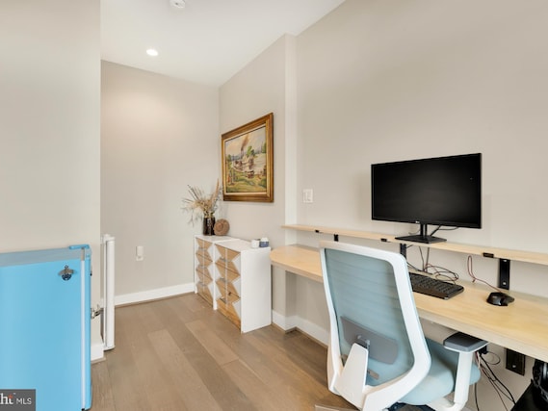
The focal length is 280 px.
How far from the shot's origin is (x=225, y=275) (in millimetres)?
2930

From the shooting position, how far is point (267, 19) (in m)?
2.43

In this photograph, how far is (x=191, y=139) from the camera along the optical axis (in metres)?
3.72

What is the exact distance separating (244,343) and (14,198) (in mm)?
1978

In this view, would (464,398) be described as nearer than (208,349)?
Yes

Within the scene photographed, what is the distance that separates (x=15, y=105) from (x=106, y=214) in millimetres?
1520

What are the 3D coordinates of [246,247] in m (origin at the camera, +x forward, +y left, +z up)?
(2.79, 0.27, -0.42)

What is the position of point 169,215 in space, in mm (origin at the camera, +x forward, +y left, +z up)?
(3581, 1318, -120)

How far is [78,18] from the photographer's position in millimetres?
2058

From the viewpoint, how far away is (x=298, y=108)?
8.81ft

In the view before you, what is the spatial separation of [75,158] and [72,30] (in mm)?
915

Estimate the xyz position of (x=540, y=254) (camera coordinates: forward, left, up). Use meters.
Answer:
(1.26, -1.20, -0.22)

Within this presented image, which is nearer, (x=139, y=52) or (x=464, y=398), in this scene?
(x=464, y=398)

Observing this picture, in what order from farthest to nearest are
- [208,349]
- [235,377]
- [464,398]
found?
[208,349], [235,377], [464,398]

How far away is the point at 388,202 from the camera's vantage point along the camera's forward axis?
1764mm

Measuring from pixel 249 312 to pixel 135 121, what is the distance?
252 cm

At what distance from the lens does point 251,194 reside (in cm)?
314

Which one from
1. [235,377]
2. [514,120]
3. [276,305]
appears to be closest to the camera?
[514,120]

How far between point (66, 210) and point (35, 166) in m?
0.35

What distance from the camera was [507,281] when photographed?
4.54 feet

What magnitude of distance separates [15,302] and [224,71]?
2966 millimetres

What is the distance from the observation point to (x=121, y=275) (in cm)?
329

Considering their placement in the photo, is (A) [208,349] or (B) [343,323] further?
(A) [208,349]
